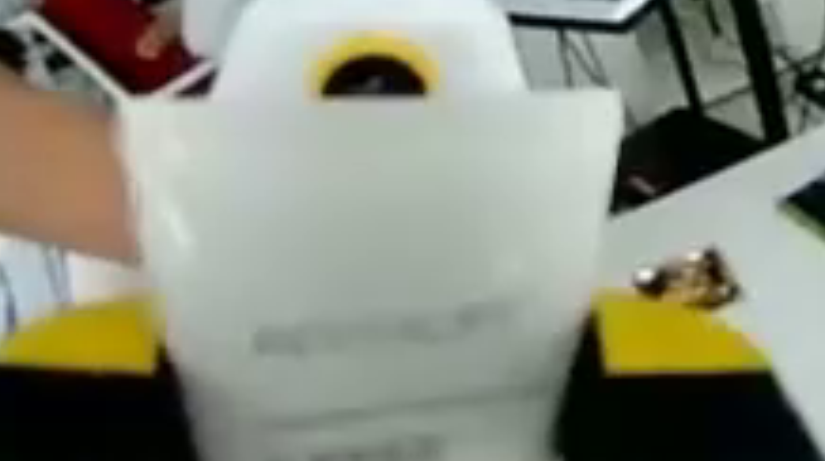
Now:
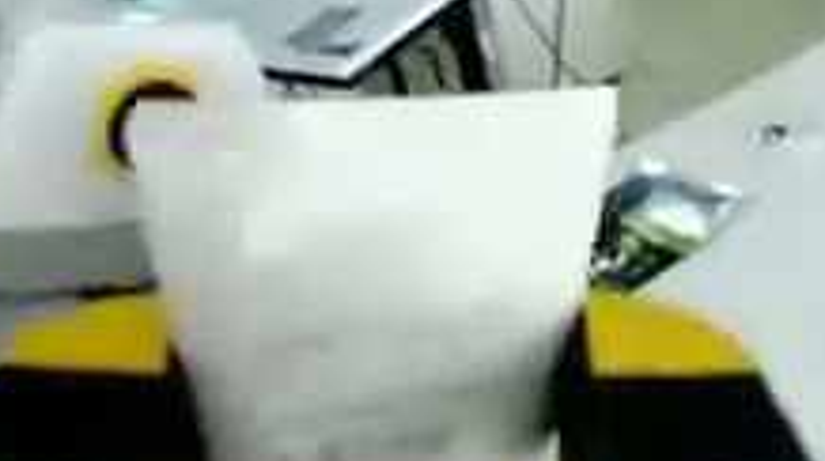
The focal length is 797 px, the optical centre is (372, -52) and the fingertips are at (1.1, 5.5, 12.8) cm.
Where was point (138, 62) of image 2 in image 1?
[357, 29]
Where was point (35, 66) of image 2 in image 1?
[255, 36]
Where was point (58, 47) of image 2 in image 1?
[279, 15]
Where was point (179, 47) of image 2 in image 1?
[407, 10]
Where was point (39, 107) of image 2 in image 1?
[257, 77]
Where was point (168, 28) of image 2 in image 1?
out of view
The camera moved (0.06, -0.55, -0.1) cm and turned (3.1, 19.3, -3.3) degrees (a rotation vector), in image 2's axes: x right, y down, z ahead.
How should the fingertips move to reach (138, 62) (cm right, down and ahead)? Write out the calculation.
In image 1: (357, 29)
Lens distortion: too large to triangulate
Estimated depth ≈ 15.8 cm
Right of the camera ≈ -4.8 cm
Down from the camera ≈ 2.4 cm
Offset = (right, down, depth) − fingertips = (-4.8, 2.4, 15.8) − (1.1, 5.5, 12.8) = (-5.9, -3.1, 3.0) cm
If I closed now, would that point be between the fingertips? no
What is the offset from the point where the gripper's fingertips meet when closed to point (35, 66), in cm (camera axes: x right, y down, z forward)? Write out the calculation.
In image 1: (255, 36)
Lens distortion: too large to triangulate
Estimated depth ≈ 14.7 cm
Right of the camera ≈ -6.7 cm
Down from the camera ≈ 2.4 cm
Offset = (right, down, depth) − fingertips = (-6.7, 2.4, 14.7) − (1.1, 5.5, 12.8) = (-7.8, -3.1, 1.9) cm
If I closed now, would that point be between the fingertips? no
